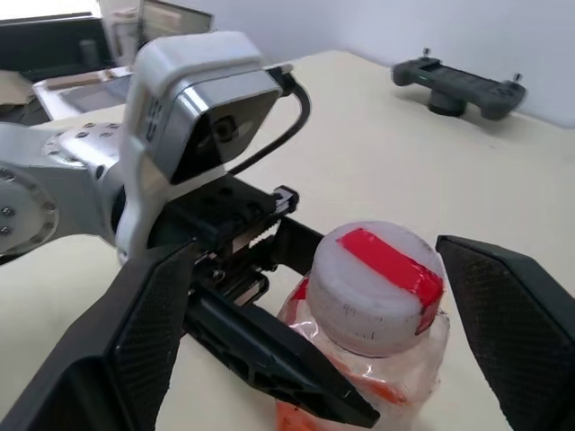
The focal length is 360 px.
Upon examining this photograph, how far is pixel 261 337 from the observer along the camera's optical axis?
0.116 meters

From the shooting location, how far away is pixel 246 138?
0.492 feet

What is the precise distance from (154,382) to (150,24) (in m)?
1.206

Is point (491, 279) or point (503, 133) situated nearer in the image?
point (491, 279)

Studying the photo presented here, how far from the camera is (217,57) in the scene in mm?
121

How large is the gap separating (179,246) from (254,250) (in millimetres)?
92

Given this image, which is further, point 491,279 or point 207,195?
point 207,195

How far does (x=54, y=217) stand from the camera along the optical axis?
0.191 metres

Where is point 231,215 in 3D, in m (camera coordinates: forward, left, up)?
(0.157, 0.023, 0.001)

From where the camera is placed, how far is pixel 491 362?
0.077 meters

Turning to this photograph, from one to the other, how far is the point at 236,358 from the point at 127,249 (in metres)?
0.076

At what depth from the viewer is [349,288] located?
0.110 m

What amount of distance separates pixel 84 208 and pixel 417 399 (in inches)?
7.25

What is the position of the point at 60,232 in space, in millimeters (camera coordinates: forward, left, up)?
(198, 127, -9)

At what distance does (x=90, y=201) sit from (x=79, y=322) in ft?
0.481

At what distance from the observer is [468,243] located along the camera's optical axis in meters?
0.090

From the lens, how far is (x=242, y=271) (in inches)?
7.03

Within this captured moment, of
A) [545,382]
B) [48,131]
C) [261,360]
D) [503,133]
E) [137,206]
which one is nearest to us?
[545,382]

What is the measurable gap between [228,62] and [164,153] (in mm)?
39

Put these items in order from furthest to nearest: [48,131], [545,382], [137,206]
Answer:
[48,131], [137,206], [545,382]

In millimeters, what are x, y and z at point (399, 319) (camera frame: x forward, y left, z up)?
(104, -34, -30)

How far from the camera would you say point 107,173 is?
0.176m
